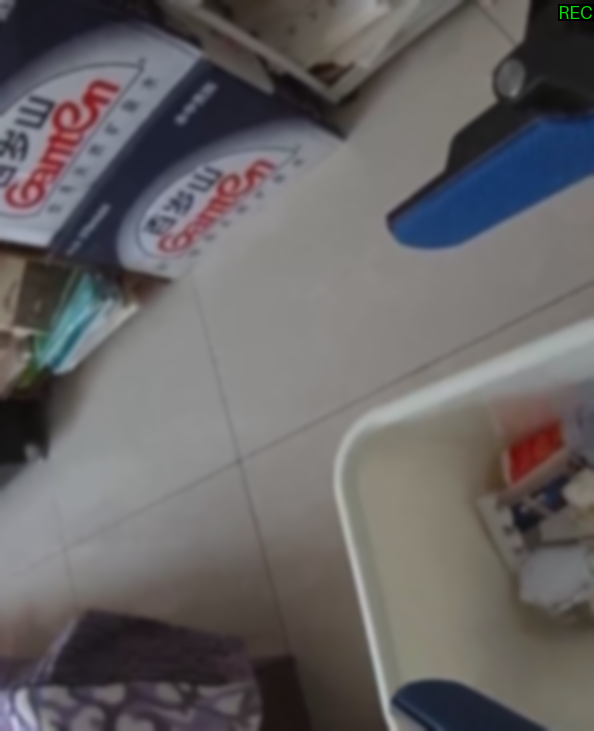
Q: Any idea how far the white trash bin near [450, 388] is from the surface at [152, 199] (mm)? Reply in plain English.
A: Straight line: 525 mm.
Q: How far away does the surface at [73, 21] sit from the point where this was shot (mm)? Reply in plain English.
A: Its depth is about 421 mm.
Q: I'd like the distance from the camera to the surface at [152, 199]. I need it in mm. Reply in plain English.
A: Roughly 683 mm.
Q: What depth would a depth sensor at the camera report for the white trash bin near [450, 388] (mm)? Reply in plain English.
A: The white trash bin near [450, 388] sits about 294 mm away.
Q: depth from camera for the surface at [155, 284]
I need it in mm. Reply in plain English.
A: Close to 927 mm.
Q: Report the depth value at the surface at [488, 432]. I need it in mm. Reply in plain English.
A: Estimated at 424 mm.
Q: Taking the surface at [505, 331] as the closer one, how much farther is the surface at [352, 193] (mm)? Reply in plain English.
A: The surface at [352, 193] is 139 mm farther back.
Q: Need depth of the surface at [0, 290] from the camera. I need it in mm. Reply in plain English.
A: About 782 mm.
